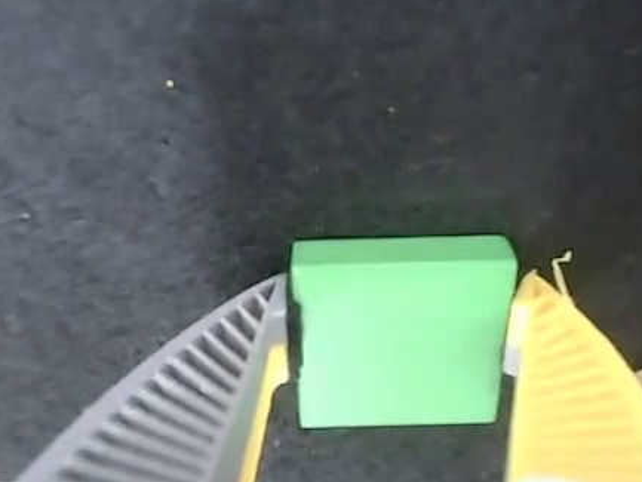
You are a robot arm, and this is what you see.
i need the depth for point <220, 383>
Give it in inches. about 3.8 inches
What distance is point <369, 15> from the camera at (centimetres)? about 9.1 centimetres
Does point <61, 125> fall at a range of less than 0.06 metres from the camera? no
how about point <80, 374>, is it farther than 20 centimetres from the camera no
